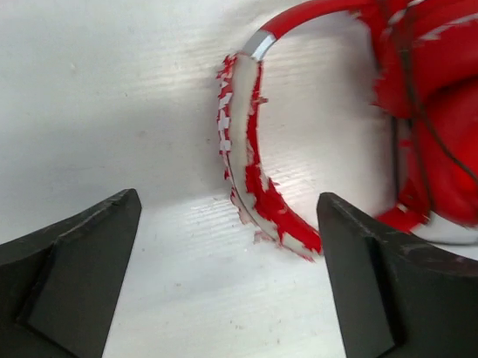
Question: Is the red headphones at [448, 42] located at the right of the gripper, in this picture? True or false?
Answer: True.

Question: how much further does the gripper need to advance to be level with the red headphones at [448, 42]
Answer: 7.0 cm.

